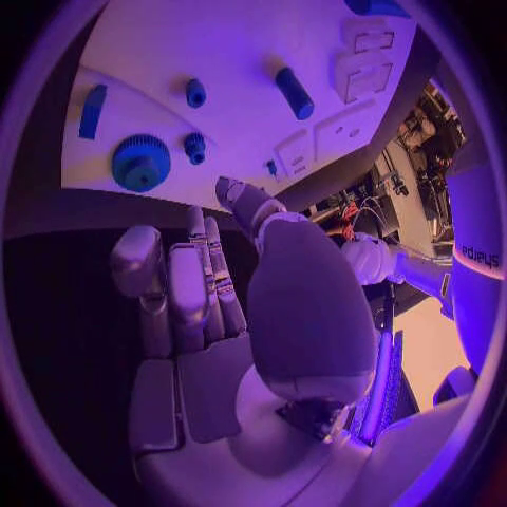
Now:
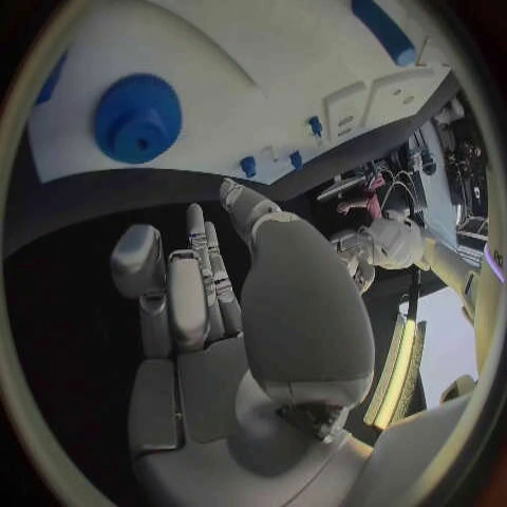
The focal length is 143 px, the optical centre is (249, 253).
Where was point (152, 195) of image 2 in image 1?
[142, 218]
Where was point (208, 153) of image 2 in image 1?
[188, 189]
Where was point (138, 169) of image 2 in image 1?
[135, 195]
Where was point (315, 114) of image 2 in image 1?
[271, 158]
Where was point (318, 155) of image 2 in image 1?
[282, 190]
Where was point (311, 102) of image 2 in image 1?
[264, 151]
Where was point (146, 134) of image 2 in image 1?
[147, 173]
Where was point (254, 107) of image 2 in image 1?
[220, 157]
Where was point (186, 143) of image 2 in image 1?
[172, 180]
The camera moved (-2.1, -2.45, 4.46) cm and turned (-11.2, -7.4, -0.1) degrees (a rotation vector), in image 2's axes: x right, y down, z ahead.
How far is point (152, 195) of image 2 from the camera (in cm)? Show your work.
Match in image 1: (142, 218)
Lens distortion: too large to triangulate
Depth ≈ 18.0 cm
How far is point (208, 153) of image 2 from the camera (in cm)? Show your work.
Match in image 1: (188, 189)
Lens distortion: too large to triangulate
Depth ≈ 14.7 cm
